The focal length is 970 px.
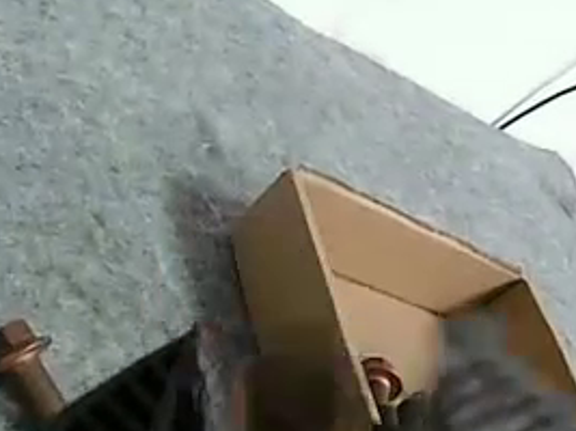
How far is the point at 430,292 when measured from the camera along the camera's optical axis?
0.44m

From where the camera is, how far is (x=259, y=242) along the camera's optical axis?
35.8 centimetres

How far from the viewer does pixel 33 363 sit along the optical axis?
0.25 m

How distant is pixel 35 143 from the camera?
330mm

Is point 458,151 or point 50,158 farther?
point 458,151

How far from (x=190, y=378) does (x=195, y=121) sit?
300 mm

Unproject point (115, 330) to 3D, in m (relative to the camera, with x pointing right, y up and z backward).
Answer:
(-0.053, -0.036, -0.299)

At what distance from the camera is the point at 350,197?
0.38 m

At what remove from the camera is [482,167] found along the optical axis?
2.136 feet

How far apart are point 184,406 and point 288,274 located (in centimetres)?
21.9

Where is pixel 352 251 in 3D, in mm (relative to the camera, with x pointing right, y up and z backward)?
(27, -15, -402)

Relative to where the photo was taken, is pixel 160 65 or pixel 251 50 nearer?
pixel 160 65

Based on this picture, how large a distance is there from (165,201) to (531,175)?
1.380 ft

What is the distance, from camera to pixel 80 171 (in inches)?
13.34

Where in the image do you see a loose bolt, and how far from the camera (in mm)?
(22, 363), 250 mm

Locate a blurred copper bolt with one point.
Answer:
[303, 423]

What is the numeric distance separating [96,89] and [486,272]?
191 mm

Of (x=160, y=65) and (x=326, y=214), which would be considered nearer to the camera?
(x=326, y=214)

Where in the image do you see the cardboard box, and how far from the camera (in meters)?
[298,266], 0.337 meters

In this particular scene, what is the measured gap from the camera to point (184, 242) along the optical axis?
0.35 m
